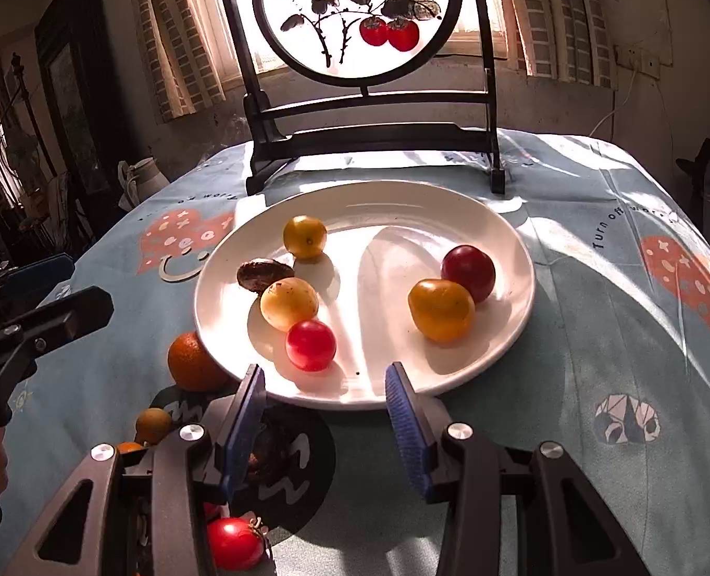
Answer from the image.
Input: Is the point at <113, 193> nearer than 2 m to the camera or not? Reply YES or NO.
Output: YES.
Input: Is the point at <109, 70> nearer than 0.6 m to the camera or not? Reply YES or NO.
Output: NO.
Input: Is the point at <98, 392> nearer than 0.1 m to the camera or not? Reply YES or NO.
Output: NO.
